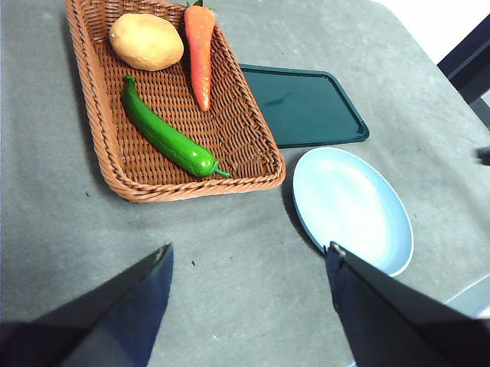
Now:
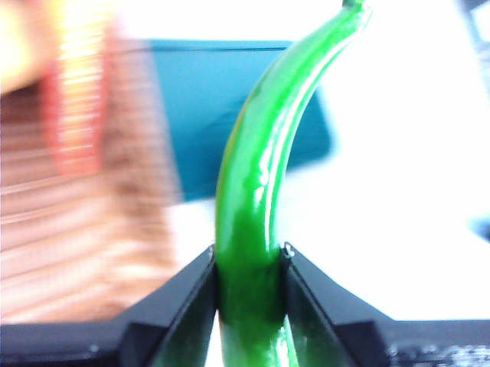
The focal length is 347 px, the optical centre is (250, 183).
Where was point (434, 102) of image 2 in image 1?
[455, 124]
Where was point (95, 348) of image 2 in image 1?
on the gripper
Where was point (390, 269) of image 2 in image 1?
[444, 230]
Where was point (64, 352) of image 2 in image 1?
on the gripper
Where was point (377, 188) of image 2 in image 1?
[419, 171]
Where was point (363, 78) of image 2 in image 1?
[390, 101]
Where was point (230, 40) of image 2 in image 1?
[292, 68]
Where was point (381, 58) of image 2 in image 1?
[402, 91]
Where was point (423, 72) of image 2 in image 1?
[440, 104]
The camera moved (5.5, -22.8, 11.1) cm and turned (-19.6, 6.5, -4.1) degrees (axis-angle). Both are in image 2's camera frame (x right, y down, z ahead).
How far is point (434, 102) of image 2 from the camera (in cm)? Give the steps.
Same point in image 1: (455, 124)
Lens distortion: small
With the camera's turn undone = (455, 124) rotated by (19.6, -6.5, 4.1) degrees = (433, 12)
Shift in y = 12 - 102 = -90 px
Pixels from centre = 12 - 183 = -171 px
Depth = (focal length × move down - pixels from centre × move ahead) / shift = (347 × (-22.8) - (-171) × 11.1) / (-90) = (-7911.6 - (-1898.1)) / (-90) = -6013.5 / (-90) = 66.8 cm
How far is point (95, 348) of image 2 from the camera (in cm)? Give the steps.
Same point in image 1: it moves with the camera, so can't triangulate
Depth ≈ 7.0 cm
